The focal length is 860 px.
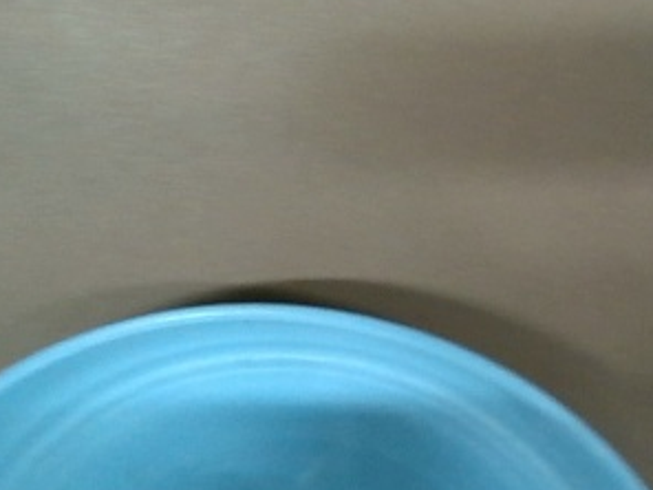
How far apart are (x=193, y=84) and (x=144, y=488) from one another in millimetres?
96

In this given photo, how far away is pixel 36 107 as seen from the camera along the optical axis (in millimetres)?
202

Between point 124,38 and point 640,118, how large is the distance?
4.56 inches

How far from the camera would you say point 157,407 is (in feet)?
0.672

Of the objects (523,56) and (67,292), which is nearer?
(523,56)

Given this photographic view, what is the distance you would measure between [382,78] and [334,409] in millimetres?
77

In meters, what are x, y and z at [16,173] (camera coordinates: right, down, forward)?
(-0.069, -0.016, 0.205)

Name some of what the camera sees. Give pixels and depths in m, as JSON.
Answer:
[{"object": "blue plate", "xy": [475, 429], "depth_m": 0.194}]

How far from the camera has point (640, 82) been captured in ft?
0.597

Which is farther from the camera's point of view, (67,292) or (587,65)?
(67,292)

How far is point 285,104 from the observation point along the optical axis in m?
0.194

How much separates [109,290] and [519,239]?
0.314ft

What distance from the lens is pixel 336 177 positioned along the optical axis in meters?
0.195

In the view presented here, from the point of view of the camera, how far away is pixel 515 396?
174 mm

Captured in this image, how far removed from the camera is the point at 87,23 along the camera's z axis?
0.644 feet

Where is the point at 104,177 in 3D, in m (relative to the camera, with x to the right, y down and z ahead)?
(-0.049, -0.015, 0.202)

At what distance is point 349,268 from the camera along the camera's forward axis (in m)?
0.199
